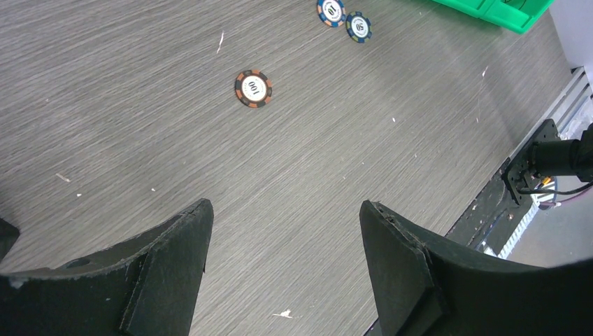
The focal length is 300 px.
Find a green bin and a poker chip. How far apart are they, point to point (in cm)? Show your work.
Green bin: pixel (513, 14), depth: about 47.8 cm
Poker chip: pixel (252, 83), depth: about 31.7 cm
Gap across the image: about 42.3 cm
Depth gap = 47.8 - 31.7 = 16.1 cm
Total distance = sqrt(gap across the image^2 + depth gap^2) = sqrt(42.3^2 + 16.1^2) = 45.3 cm
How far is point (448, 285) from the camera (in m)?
0.07
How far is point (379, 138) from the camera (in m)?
0.40
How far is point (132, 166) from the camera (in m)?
0.27
